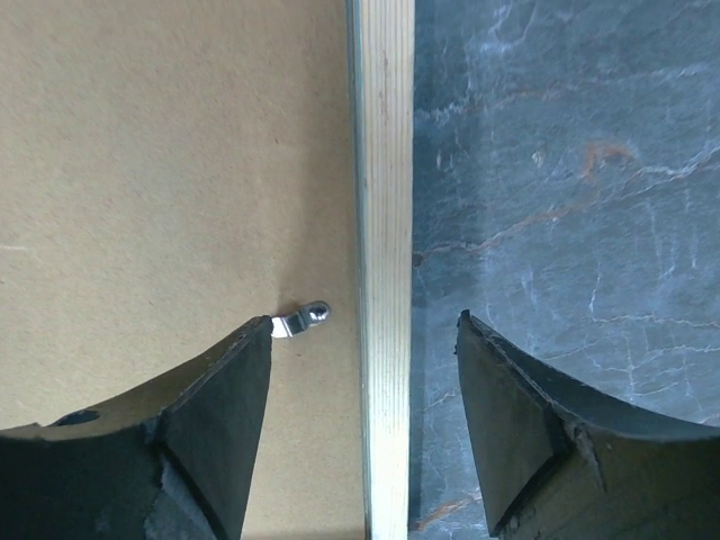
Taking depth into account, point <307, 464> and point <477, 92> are 148 mm apart.
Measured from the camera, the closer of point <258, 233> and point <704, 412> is point <258, 233>.
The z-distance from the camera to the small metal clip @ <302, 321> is 167 mm.
